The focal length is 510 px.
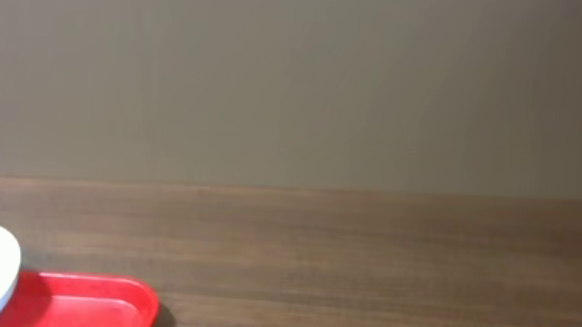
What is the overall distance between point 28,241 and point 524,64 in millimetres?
546

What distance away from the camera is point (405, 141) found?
595 millimetres

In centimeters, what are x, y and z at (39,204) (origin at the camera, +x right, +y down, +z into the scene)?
(-29.3, 4.8, 58.1)

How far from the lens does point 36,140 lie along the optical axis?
0.630 meters

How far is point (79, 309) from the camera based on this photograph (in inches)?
15.52

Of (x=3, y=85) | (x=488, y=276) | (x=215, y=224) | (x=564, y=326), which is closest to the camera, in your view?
(x=564, y=326)

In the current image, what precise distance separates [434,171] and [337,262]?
7.90 inches

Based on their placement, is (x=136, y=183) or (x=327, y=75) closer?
(x=327, y=75)

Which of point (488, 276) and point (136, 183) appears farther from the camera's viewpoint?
point (136, 183)

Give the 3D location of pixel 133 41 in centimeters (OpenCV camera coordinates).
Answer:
(-17.6, -13.6, 57.4)

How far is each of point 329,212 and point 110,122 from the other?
0.285 m

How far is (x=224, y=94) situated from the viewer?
0.590 m

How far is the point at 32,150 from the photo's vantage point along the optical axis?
0.637 metres

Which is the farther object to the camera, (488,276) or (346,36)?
(346,36)

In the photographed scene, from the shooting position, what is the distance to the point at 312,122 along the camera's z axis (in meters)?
0.594

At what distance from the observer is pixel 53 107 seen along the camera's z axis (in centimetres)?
61.1

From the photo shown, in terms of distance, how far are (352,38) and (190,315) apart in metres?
0.334

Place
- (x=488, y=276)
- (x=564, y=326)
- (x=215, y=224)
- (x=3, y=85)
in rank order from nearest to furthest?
(x=564, y=326) < (x=488, y=276) < (x=215, y=224) < (x=3, y=85)

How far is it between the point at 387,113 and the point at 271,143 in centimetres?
13.8

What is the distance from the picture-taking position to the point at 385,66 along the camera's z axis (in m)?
0.564

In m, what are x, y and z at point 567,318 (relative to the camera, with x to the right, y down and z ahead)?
(0.220, 0.124, 0.401)

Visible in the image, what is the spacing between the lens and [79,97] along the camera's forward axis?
604 millimetres

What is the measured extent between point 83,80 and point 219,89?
0.162 m
